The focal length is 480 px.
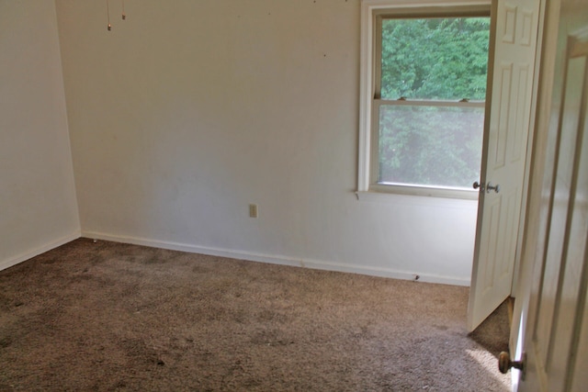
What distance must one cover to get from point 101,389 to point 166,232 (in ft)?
6.23

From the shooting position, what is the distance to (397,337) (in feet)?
8.84

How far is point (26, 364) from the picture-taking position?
245cm

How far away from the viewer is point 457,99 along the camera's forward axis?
10.2ft

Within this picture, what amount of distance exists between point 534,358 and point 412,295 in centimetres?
224

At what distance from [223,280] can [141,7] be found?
84.8 inches

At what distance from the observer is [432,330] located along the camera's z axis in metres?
2.76

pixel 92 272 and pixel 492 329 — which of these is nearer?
pixel 492 329

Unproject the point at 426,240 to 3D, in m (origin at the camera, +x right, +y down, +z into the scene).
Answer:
(0.93, 0.31, 3.35)

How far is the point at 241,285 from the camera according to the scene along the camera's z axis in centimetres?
338

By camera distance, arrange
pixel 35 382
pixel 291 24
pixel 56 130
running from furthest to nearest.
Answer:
pixel 56 130 > pixel 291 24 > pixel 35 382

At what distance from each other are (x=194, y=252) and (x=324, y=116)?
1603 millimetres

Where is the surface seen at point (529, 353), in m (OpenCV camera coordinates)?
(0.53, 0.36, 1.08)

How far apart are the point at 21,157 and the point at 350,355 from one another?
2.93 metres

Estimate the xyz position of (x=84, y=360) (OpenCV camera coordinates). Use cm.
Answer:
(-109, 86, 249)

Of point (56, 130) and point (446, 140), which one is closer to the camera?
point (446, 140)

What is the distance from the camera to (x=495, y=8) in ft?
7.42

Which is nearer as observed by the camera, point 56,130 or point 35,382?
point 35,382

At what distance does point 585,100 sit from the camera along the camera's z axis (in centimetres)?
68

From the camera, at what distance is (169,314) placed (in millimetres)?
2963

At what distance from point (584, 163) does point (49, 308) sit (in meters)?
3.17

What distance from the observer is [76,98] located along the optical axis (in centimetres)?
399

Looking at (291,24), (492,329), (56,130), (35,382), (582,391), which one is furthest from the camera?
(56,130)
